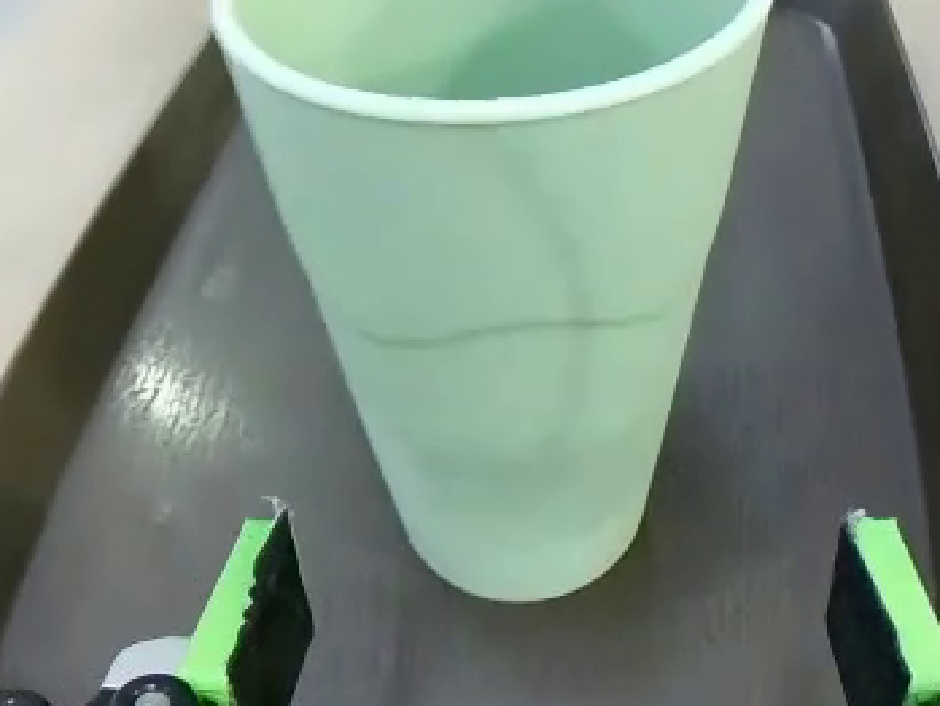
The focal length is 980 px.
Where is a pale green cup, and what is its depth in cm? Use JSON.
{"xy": [491, 49], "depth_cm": 19.2}
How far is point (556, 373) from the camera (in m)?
0.16
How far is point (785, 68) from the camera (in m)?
0.39
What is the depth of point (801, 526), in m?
0.24
